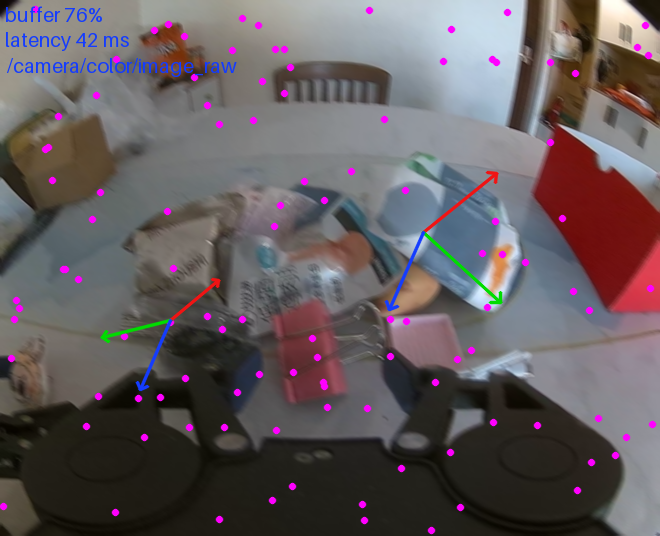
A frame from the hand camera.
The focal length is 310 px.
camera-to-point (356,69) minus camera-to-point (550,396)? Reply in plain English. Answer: Approximately 82.8 centimeters.
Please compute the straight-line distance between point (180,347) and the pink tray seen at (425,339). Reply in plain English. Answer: ~14.0 centimeters
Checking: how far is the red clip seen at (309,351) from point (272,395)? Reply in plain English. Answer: I'd say 3.7 centimeters.
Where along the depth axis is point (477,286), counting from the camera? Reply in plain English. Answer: 17.1 centimeters, roughly.
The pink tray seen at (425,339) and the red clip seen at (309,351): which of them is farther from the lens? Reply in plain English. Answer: Probably the pink tray.
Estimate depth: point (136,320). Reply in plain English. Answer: 17.8 centimeters or so.
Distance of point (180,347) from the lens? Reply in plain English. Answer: Around 14.2 centimeters.
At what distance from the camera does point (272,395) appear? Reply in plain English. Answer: 16.3 centimeters, roughly.
